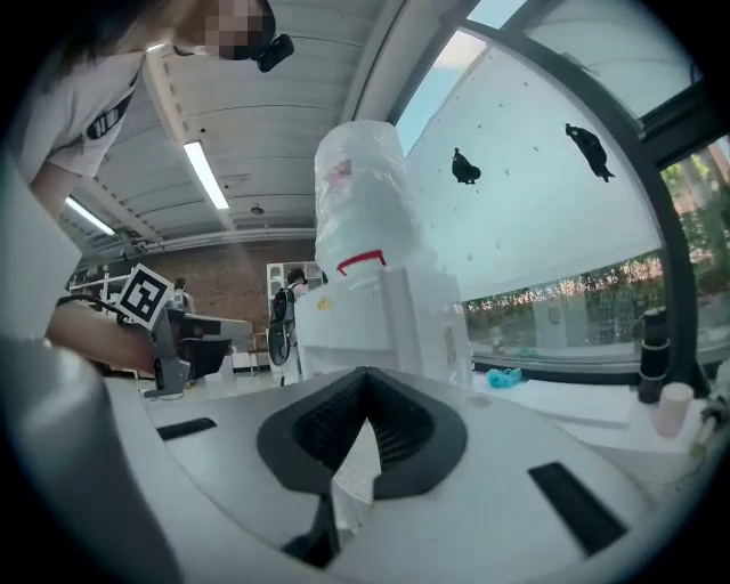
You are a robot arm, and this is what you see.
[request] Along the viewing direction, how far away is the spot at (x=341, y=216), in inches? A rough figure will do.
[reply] 13
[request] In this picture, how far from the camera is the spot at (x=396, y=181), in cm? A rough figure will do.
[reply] 32
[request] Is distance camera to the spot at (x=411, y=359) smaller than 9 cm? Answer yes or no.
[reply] no
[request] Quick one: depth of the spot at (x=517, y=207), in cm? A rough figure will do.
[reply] 57
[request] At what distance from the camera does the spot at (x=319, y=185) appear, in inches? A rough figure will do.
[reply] 16
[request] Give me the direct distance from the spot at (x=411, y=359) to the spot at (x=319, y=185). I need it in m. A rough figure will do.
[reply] 0.45
